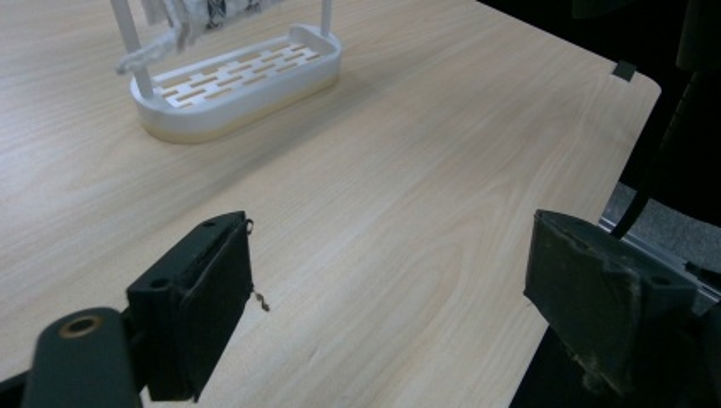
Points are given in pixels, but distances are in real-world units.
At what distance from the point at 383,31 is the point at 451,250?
0.909 ft

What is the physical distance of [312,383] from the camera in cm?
15.9

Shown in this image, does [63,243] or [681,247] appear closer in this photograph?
[63,243]

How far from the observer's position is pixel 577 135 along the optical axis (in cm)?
32.2

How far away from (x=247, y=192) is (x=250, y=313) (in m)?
0.08

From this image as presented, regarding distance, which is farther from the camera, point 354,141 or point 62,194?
point 354,141

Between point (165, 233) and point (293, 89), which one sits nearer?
point (165, 233)

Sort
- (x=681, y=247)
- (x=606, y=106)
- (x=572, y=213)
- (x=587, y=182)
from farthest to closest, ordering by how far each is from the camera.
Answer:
(x=681, y=247) > (x=606, y=106) > (x=587, y=182) > (x=572, y=213)

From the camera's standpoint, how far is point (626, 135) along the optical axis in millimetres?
336

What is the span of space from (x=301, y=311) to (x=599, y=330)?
0.14 meters

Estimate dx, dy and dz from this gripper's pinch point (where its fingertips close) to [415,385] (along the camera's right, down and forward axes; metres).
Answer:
(0.015, 0.074, 0.052)

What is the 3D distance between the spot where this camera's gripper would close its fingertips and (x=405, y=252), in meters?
0.10

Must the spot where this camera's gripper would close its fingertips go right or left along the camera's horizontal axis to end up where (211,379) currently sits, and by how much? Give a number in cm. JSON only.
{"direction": "left", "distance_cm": 7.2}

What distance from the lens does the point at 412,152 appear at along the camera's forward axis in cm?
27.1

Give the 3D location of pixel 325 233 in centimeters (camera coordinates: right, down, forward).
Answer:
(-2.0, 1.7, 21.1)

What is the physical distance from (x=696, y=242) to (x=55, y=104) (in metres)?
1.53

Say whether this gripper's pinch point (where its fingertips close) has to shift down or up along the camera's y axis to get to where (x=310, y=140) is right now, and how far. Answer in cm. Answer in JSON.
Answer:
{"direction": "up", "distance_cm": 5.3}

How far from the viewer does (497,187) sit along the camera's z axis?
0.26 metres

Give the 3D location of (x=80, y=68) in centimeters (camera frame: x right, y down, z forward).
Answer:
(-20.8, -10.1, 27.2)

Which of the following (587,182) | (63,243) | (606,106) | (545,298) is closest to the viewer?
(545,298)

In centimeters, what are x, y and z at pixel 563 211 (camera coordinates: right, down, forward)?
(14.2, 0.5, 25.8)

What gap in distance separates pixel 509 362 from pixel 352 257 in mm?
94

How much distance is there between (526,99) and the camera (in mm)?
348

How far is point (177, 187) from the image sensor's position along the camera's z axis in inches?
8.48

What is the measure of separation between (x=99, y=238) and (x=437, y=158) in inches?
8.41

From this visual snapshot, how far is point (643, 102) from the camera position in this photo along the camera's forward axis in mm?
383

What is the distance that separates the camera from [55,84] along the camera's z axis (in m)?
0.26
